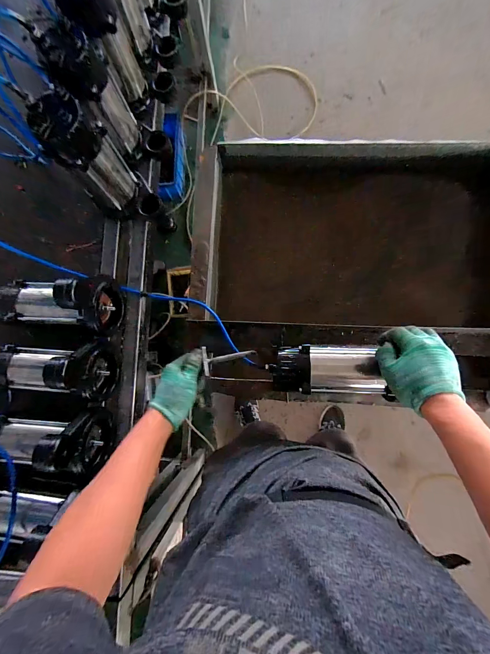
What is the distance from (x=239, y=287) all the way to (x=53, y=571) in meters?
0.647

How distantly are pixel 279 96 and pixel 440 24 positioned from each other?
2.920 feet

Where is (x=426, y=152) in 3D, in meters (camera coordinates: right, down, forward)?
(0.419, -0.402, 0.663)

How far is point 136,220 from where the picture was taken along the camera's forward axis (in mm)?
654

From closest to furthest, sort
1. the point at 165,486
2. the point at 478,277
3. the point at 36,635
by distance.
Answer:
the point at 36,635 < the point at 478,277 < the point at 165,486

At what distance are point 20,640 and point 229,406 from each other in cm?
107.1

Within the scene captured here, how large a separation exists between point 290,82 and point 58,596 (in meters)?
2.053

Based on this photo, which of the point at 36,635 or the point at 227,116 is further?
the point at 227,116

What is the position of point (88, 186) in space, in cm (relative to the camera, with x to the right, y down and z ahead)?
(-32.0, -28.8, 58.8)

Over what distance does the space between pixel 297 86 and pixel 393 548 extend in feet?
6.429

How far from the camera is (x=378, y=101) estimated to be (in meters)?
1.533

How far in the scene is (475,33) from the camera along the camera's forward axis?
143.1cm

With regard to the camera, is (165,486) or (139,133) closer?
(139,133)

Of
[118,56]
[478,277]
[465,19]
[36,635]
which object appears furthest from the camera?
[465,19]

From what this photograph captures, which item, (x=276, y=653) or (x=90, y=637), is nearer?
(x=276, y=653)

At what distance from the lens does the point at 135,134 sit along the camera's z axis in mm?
639

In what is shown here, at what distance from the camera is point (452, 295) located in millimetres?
703

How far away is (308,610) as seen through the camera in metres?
0.213

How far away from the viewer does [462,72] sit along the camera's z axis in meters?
1.507

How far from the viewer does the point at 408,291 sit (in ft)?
2.478

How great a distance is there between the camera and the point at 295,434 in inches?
50.67

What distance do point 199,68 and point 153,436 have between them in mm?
1637

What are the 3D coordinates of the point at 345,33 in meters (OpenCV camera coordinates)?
(0.558, -1.639, 1.604)
